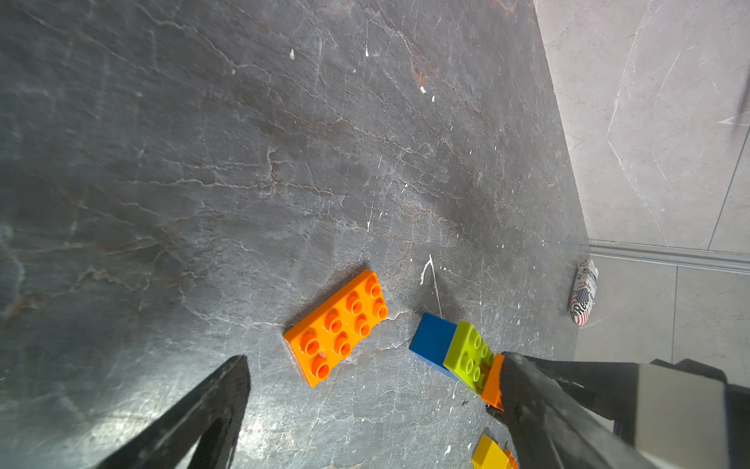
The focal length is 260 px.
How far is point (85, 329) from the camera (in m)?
0.090
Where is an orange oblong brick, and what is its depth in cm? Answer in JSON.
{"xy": [324, 337], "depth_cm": 14.6}
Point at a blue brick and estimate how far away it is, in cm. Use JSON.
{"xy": [436, 331], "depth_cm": 21.0}
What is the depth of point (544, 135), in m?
0.417
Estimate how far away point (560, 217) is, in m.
0.517
